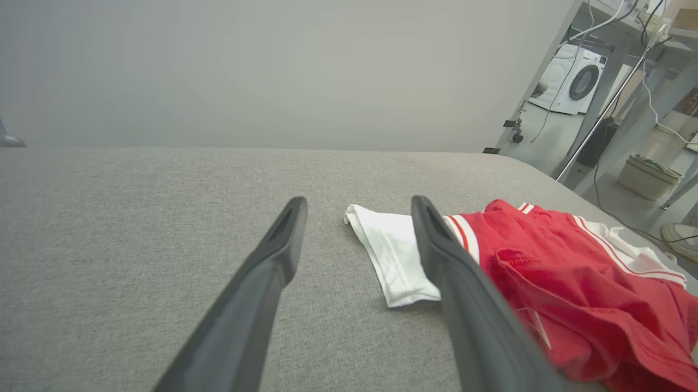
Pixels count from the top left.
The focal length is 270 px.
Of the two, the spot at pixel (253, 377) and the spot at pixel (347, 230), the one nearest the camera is the spot at pixel (253, 377).
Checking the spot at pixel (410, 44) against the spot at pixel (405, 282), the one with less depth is the spot at pixel (405, 282).
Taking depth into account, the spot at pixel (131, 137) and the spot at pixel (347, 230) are 547 millimetres apart.
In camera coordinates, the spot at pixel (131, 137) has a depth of 544 millimetres.
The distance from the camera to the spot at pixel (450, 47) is 601 millimetres.
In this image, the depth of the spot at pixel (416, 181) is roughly 392 millimetres.
